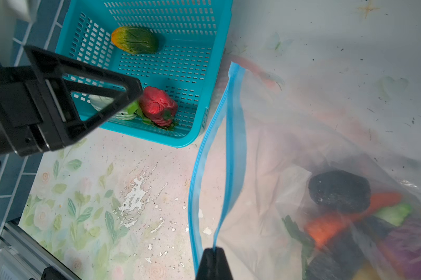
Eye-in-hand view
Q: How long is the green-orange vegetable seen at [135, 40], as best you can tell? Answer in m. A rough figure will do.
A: 0.11 metres
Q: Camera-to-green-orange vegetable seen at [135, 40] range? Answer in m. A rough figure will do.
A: 0.40 metres
